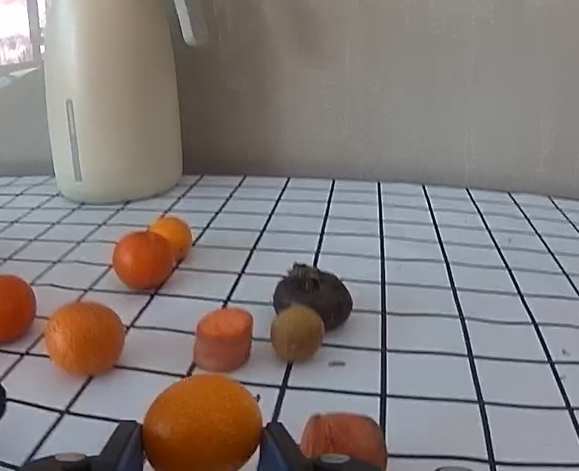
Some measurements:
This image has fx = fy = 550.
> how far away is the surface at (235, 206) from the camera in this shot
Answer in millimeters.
About 509 mm.
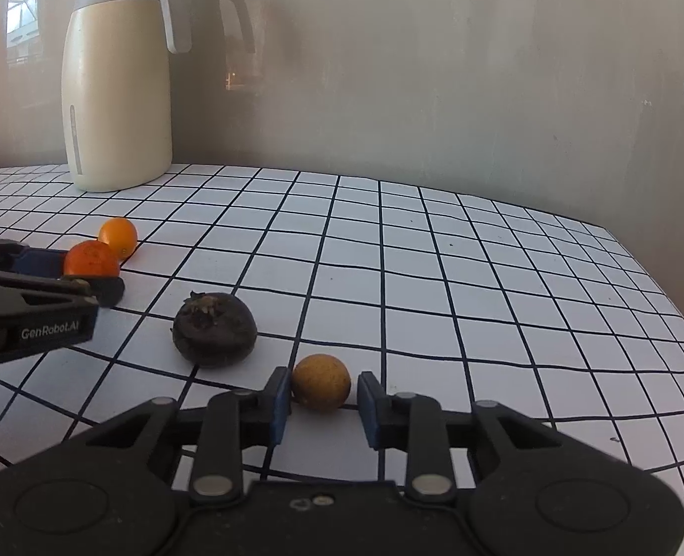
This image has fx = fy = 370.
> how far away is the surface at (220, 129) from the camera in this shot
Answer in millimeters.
About 445 mm.
